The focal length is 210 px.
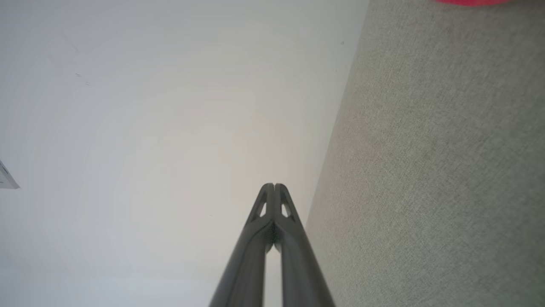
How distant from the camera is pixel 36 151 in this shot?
50.8 cm

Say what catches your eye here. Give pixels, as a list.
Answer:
- garment (470, 1)

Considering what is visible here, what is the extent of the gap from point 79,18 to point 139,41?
122mm

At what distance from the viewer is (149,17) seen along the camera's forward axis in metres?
0.422

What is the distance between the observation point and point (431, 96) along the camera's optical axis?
0.156 meters

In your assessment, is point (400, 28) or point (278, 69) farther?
point (278, 69)

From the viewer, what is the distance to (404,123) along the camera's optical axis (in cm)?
18.3

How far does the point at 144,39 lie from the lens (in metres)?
0.438

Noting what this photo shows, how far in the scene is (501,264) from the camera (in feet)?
0.344

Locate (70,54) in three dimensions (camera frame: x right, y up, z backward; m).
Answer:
(-0.441, 0.212, -0.435)

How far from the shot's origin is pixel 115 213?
0.608m

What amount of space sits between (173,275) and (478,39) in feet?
3.034

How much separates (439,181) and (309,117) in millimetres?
413

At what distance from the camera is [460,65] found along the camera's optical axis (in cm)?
13.3

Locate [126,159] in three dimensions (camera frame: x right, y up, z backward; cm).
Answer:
(-38.3, -1.8, -54.3)

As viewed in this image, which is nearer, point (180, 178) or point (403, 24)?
point (403, 24)

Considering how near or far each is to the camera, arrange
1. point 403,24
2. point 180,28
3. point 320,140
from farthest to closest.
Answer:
point 320,140, point 180,28, point 403,24
